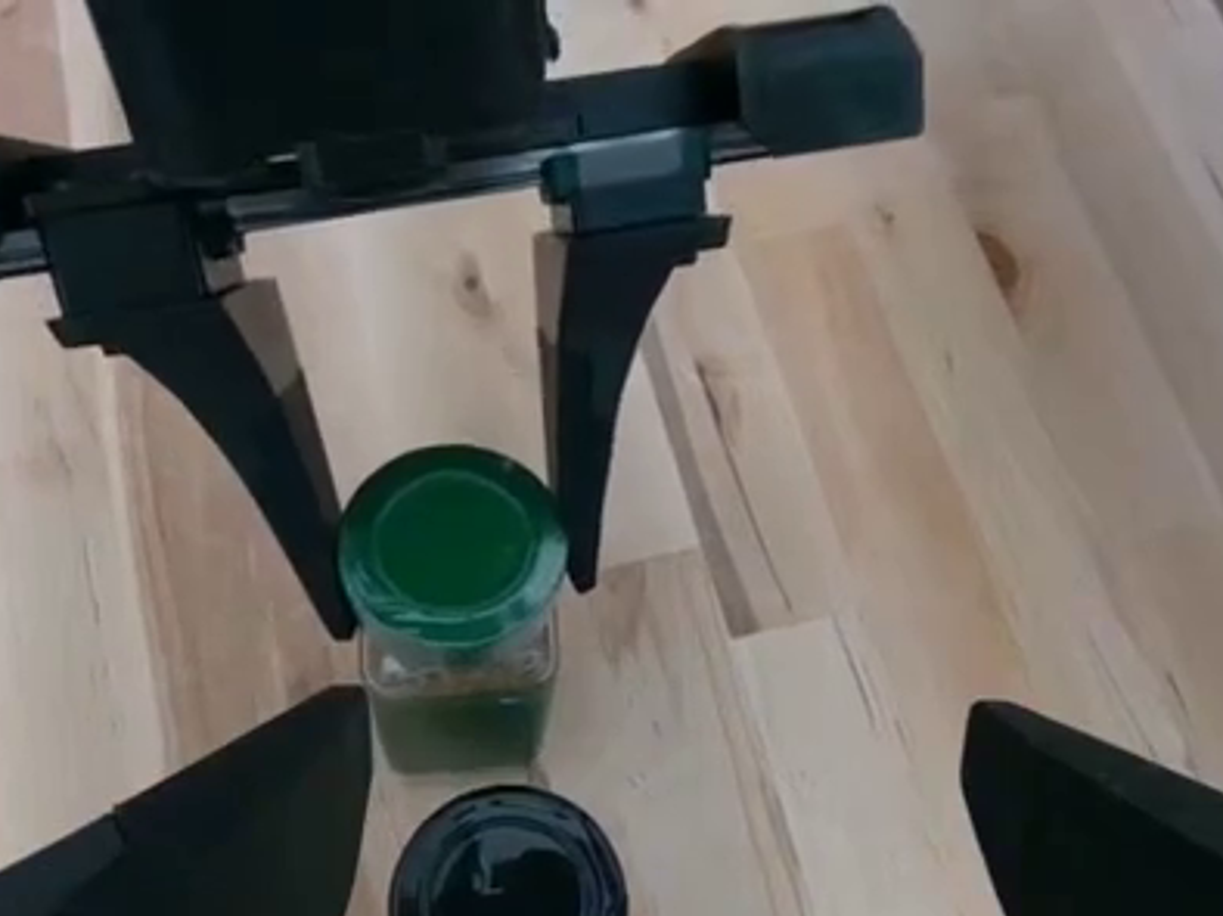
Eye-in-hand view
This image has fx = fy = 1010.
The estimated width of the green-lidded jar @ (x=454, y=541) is 37 mm.
